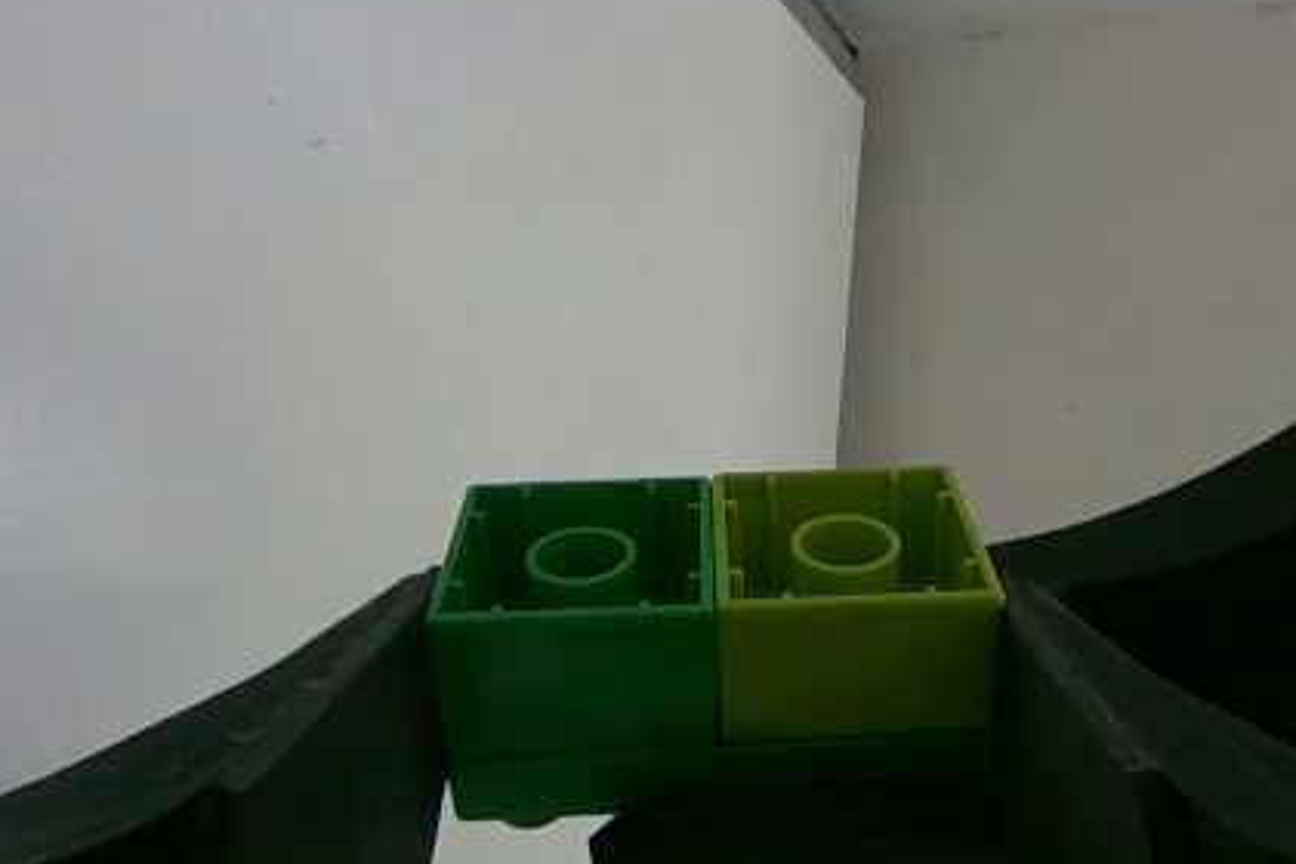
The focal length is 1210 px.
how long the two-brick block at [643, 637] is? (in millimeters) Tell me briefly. Roughly 62 mm.
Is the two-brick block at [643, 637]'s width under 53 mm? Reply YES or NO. YES
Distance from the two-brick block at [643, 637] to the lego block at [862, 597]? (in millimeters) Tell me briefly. ~24 mm
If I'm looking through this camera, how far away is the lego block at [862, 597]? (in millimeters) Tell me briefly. About 132 mm from the camera.
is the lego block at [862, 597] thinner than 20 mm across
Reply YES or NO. NO
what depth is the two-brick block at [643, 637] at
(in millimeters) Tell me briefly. Roughly 130 mm from the viewpoint.
